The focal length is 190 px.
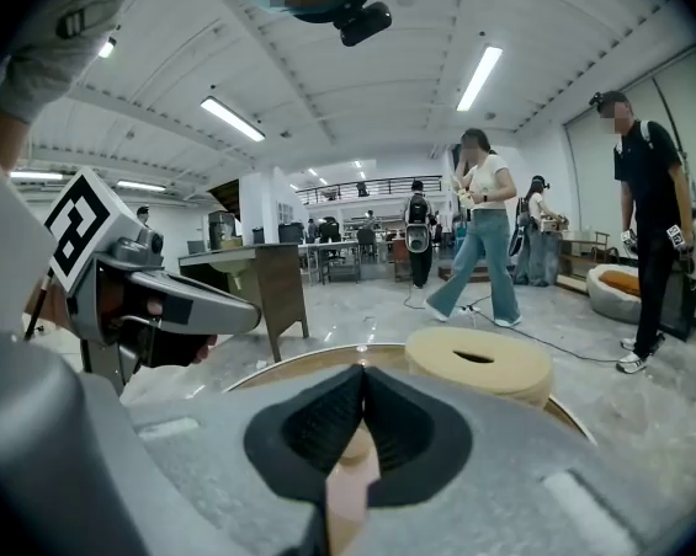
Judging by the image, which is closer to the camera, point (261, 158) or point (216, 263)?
point (216, 263)

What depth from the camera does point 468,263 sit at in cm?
131.1

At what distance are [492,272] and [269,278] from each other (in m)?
1.60

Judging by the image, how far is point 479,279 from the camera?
8.957 ft

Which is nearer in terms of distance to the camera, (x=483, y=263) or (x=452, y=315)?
(x=452, y=315)

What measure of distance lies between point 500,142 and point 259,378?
514.5 cm

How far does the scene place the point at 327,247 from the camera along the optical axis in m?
3.77

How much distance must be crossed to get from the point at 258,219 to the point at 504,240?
5188mm

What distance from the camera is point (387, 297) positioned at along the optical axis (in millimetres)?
2545

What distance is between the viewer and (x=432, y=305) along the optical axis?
150.5cm

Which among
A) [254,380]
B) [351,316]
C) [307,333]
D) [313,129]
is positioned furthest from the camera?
[313,129]

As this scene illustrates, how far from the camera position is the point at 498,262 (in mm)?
1146

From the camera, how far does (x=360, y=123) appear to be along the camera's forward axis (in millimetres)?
2865

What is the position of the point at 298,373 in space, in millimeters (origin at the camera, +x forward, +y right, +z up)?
(415, -121, -230)

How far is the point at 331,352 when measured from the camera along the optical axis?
466mm

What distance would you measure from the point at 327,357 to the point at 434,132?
14.401 ft

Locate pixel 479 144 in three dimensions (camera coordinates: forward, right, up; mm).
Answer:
(1071, 1039, 1078)

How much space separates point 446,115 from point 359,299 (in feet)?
11.83

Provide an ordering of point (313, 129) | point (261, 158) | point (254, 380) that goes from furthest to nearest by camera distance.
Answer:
point (261, 158), point (313, 129), point (254, 380)

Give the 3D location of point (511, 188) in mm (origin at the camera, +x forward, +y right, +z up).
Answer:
(965, 1172, 648)

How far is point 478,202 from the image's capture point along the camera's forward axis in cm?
108.4

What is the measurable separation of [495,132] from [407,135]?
1955mm

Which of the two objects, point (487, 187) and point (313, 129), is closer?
point (487, 187)
